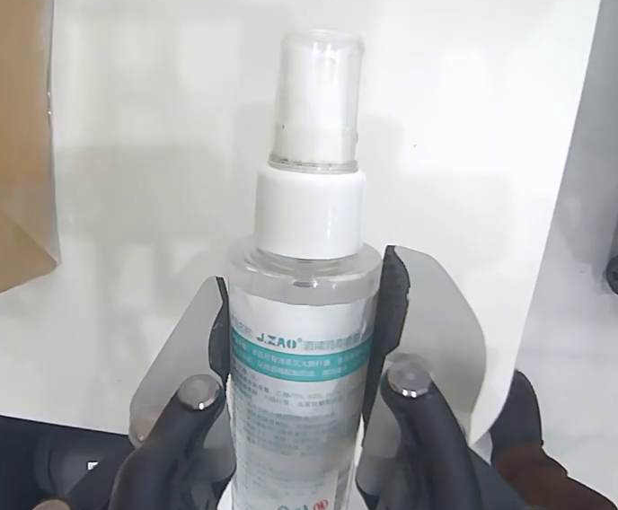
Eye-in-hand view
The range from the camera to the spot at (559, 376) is 83 cm.
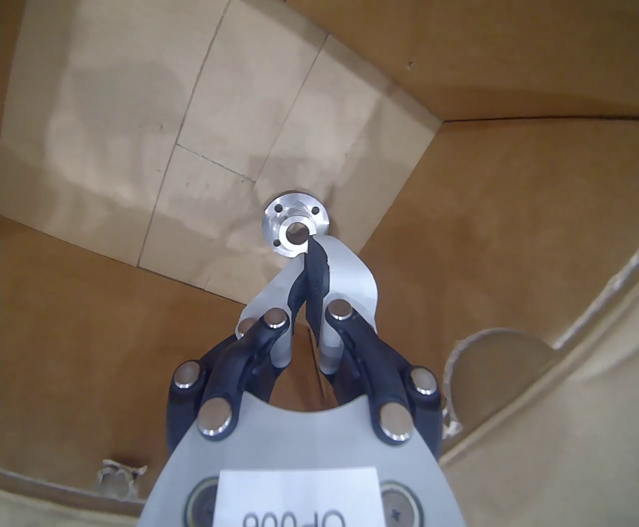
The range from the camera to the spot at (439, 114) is 17 cm.
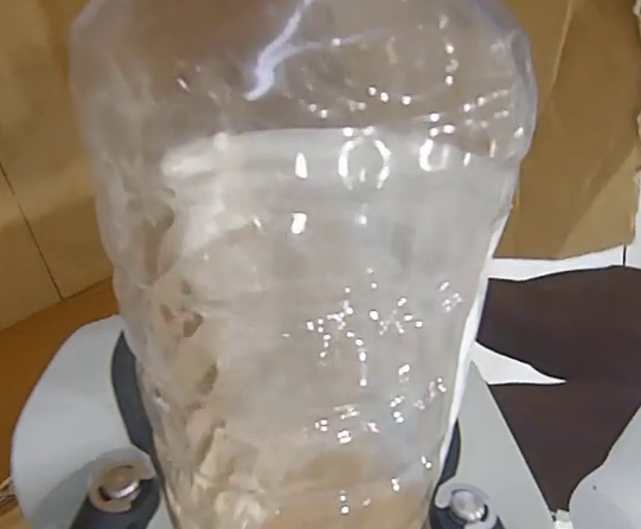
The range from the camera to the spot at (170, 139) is 7 cm.
